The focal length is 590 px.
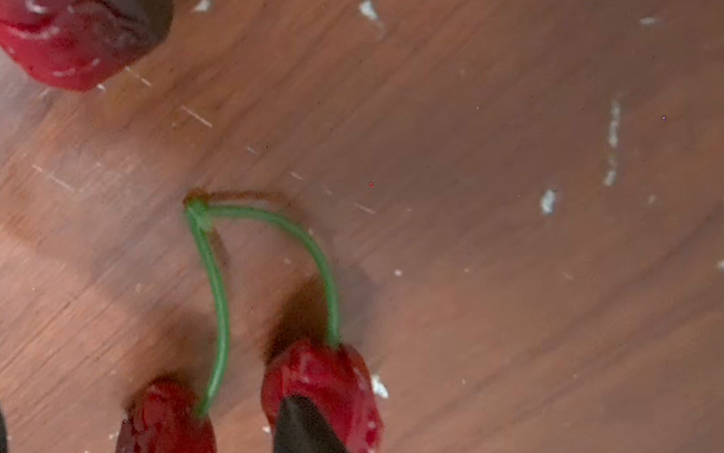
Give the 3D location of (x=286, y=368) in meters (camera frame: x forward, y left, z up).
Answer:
(0.135, 0.017, -0.028)

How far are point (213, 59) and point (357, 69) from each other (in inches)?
1.01

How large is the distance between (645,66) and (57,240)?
0.113 metres

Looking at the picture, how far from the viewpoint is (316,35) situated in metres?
0.102

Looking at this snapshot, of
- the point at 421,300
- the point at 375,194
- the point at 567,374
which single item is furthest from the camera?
the point at 567,374

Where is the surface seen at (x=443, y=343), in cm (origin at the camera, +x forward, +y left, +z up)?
(15.8, -1.6, -2.3)

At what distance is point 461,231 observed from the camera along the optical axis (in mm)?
139

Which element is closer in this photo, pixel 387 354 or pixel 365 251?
pixel 365 251

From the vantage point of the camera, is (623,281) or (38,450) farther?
(623,281)

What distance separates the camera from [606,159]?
139 mm

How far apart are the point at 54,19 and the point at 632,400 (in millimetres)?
168

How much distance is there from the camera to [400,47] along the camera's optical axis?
10.9cm

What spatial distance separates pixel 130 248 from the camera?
115 millimetres

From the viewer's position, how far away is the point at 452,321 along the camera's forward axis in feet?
0.506

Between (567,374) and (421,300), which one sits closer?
(421,300)

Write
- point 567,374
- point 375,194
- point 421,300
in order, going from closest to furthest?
point 375,194 → point 421,300 → point 567,374

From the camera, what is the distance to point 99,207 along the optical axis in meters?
0.107

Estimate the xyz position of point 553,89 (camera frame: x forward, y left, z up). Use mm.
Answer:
(125, -33, 24)

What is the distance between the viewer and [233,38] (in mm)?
97

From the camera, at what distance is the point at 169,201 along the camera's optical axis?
0.112m

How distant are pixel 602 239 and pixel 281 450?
0.083 meters

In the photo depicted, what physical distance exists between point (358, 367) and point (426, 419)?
0.040 meters

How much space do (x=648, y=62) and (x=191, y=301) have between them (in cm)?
9.6
